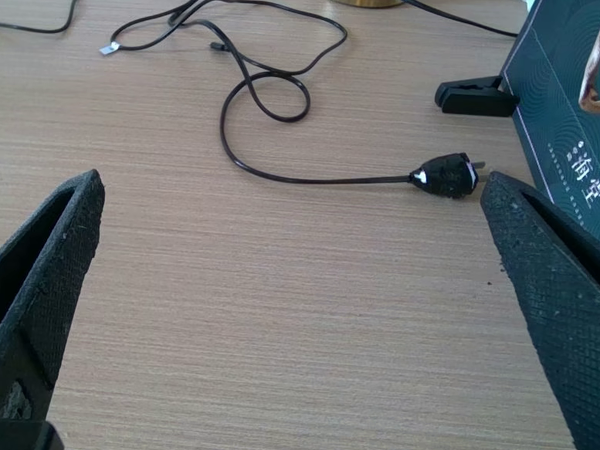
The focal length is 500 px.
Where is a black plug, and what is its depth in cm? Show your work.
Location: (446, 176)
Edges: (438, 195), (452, 154)
Size in pixels = √((452 - 438)² + (195 - 154)²) = 43 px
Real size ≈ 3.0 cm
Distance = focal length · real size / size in pixels = 500 · 3.0 / 43 = 34.9 cm
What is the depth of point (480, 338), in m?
0.280
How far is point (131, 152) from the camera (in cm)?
36.8
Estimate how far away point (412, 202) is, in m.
0.340
